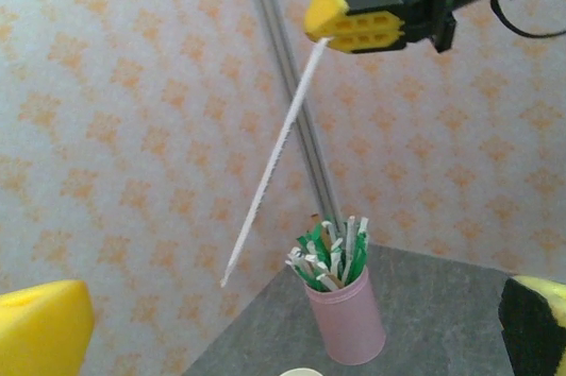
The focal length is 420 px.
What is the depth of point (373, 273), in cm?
86.1
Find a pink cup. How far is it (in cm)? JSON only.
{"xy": [348, 314], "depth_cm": 63.8}
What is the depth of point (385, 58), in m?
0.788
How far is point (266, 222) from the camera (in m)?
0.925
